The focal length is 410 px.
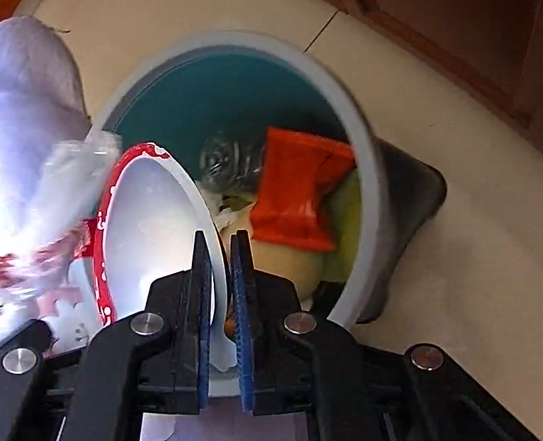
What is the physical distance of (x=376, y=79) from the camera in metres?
0.628

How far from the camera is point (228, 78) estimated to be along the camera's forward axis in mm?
285

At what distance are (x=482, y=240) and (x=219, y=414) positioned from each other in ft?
1.458

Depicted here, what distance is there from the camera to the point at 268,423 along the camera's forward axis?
293 millimetres

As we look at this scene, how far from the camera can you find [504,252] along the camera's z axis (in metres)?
0.532

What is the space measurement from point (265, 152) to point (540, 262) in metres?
0.450

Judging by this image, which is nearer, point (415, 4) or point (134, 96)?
point (134, 96)

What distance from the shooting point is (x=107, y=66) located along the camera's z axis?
0.925m

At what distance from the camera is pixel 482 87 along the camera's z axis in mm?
452

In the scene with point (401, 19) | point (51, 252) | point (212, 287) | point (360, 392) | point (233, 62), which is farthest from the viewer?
point (401, 19)

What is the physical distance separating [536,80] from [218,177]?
12.56 inches

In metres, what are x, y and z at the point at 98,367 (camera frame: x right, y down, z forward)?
(-0.029, 0.027, 0.065)

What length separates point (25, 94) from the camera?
39.3 centimetres

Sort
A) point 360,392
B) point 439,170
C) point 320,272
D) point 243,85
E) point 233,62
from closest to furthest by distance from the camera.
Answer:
point 360,392 → point 233,62 → point 243,85 → point 320,272 → point 439,170

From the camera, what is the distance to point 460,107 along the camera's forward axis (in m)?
0.565

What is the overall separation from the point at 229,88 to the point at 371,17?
330mm

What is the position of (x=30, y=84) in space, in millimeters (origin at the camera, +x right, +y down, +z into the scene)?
(-294, -158, 421)

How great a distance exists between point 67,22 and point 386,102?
99.3 cm

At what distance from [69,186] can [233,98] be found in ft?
0.633

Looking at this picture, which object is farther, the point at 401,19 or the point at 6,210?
the point at 401,19

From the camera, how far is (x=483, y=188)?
0.550 metres

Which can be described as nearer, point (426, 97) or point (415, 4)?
point (415, 4)

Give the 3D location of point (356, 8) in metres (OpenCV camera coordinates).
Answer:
(0.125, -0.283, 0.503)
